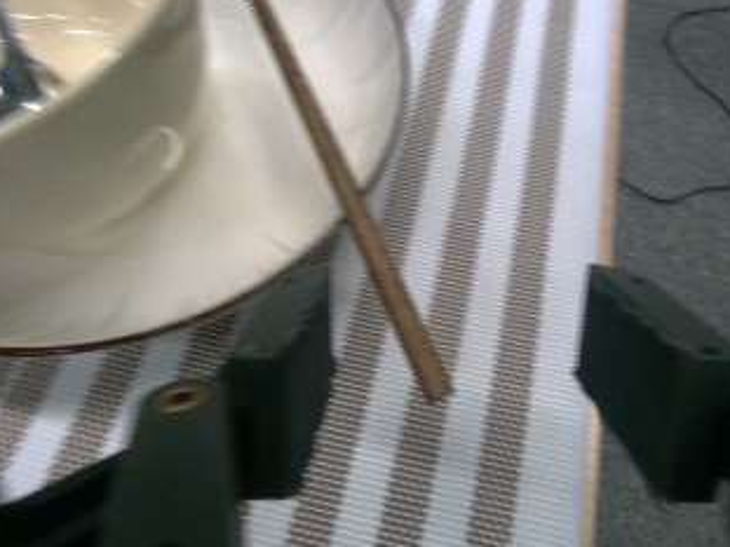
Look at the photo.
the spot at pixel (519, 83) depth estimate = 7.7 inches
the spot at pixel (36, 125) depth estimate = 4.0 inches
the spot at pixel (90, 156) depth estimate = 4.7 inches
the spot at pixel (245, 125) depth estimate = 7.2 inches
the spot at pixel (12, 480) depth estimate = 5.7 inches
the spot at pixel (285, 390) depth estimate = 2.8 inches
